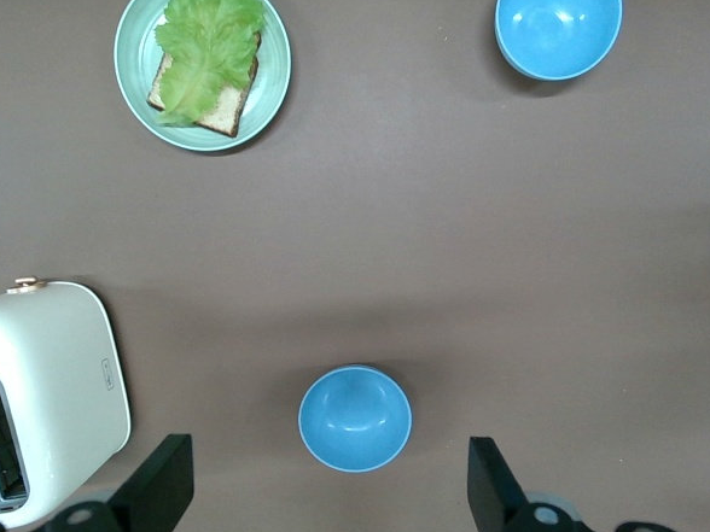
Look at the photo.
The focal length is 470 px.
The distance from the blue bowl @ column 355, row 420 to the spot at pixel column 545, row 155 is 405 mm.
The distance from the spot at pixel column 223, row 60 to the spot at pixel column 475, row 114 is 294 mm.
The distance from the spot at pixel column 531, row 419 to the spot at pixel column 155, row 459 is 574 mm.
